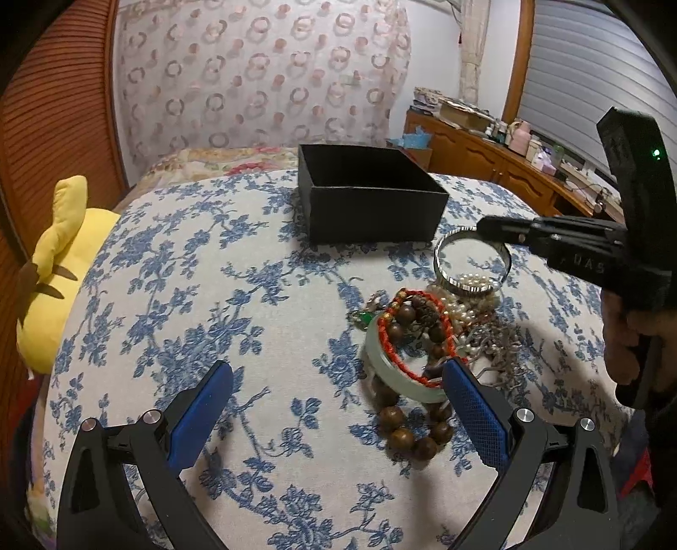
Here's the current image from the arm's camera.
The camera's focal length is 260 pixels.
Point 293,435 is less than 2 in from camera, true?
nope

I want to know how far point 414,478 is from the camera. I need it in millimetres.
108 mm.

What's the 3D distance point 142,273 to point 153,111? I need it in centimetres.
208.4 cm

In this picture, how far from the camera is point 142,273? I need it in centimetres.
The depth is 18.6 cm.

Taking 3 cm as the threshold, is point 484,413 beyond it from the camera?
yep

